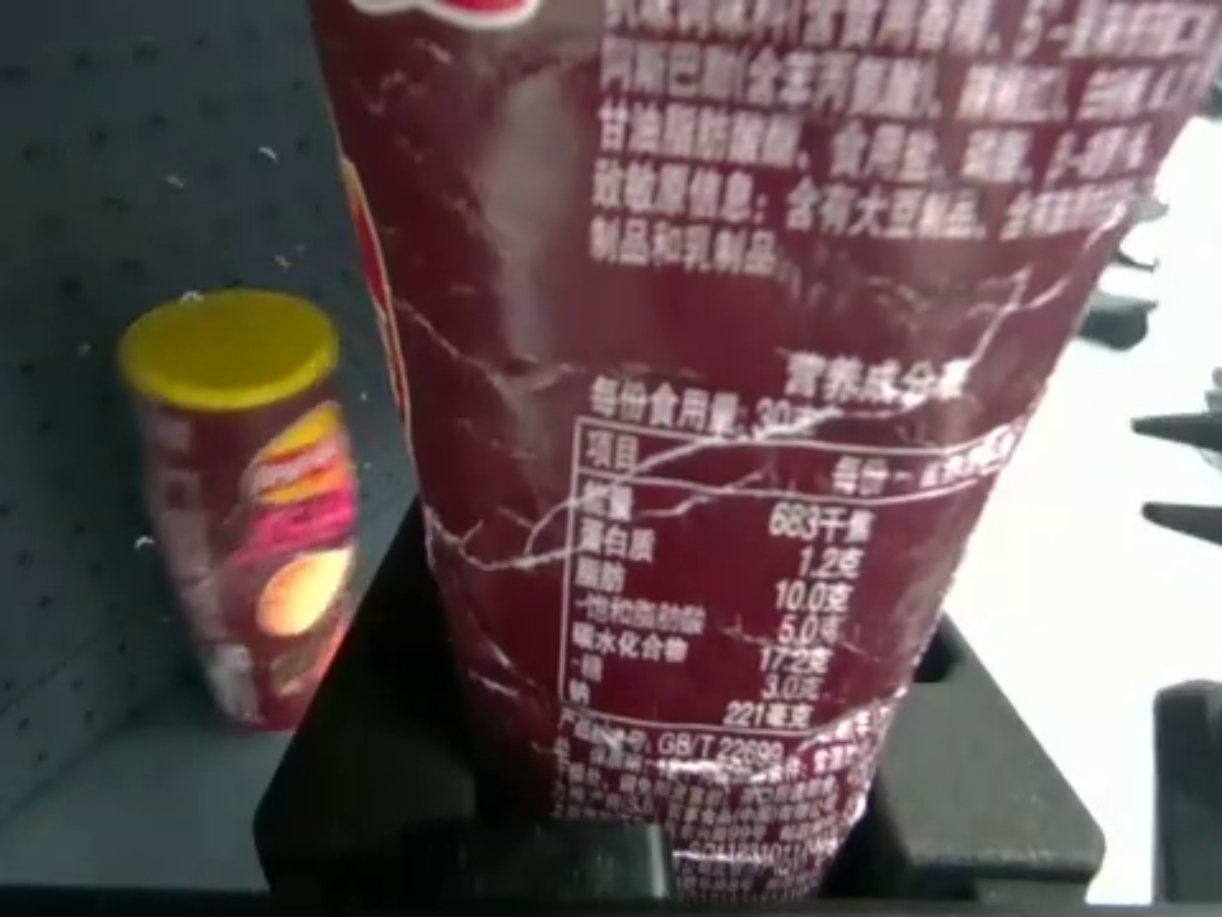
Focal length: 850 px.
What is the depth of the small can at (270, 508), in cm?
33.3
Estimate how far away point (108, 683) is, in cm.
39.2
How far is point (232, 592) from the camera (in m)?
0.36
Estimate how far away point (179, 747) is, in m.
0.40
